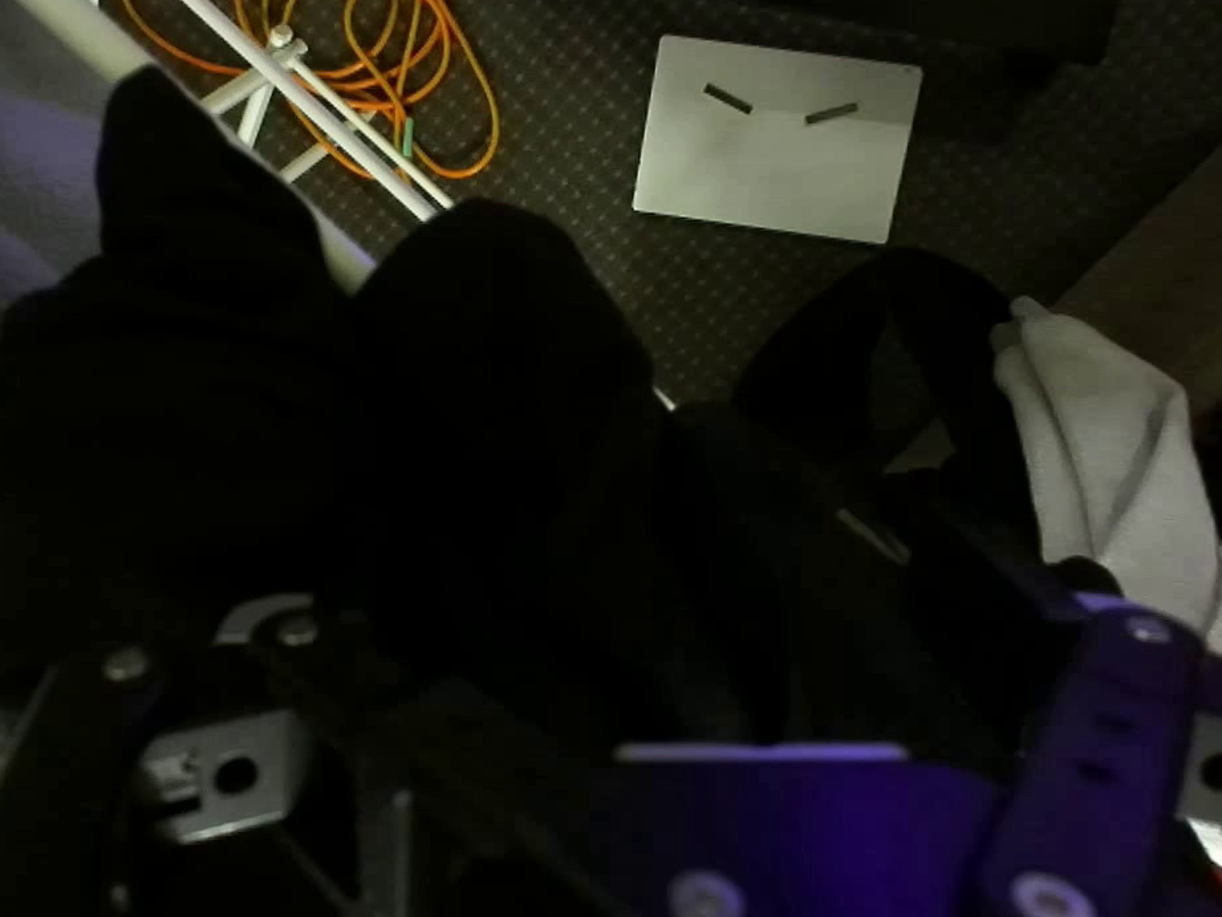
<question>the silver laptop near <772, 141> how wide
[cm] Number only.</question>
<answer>19.8</answer>
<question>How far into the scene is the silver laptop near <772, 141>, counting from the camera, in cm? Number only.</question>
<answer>112.4</answer>
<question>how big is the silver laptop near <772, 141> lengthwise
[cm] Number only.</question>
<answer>30.0</answer>
